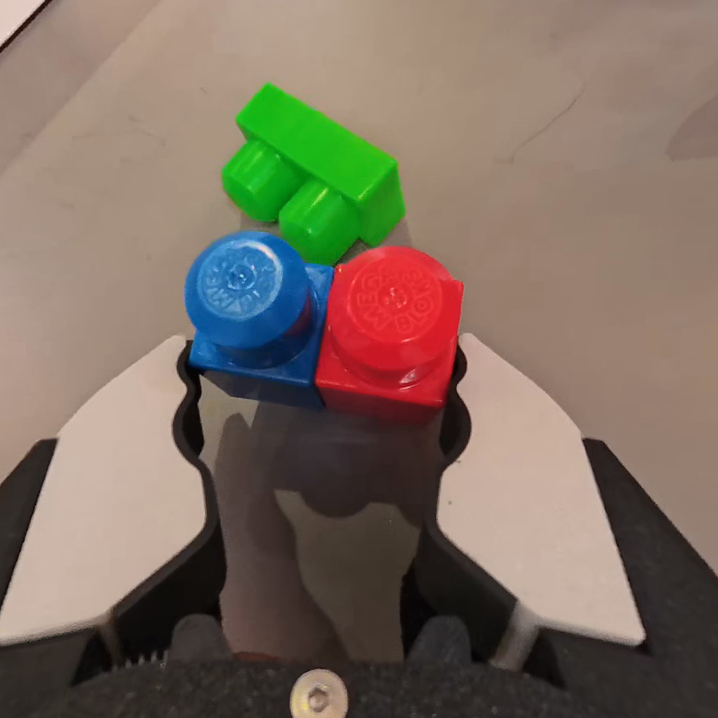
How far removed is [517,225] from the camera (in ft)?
0.59

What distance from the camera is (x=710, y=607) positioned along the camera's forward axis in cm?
6.4

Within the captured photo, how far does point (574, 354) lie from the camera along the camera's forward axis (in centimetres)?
16.0

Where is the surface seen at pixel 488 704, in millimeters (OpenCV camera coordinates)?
(13, 36, 49)

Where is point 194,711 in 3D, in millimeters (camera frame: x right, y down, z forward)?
(-17, 36, 46)

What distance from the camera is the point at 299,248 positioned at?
0.17m

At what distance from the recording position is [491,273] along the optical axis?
17.4 centimetres

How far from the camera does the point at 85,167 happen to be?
21.4cm

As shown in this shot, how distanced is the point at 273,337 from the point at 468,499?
0.158 feet

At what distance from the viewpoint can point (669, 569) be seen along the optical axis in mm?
68

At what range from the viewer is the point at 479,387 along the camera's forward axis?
0.10 m

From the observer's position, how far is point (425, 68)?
213mm

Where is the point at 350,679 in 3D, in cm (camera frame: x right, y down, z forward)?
(-0.1, 3.4, 5.0)
